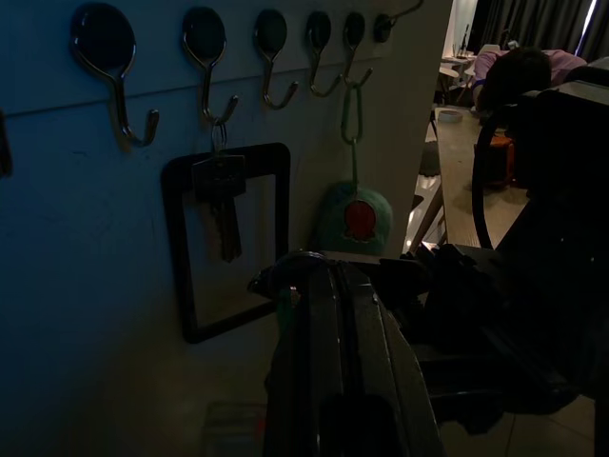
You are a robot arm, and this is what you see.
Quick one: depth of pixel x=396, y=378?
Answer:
7.1 cm.
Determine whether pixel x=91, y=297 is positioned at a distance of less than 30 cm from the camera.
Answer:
Yes.
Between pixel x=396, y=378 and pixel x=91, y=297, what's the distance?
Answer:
13.2 cm.
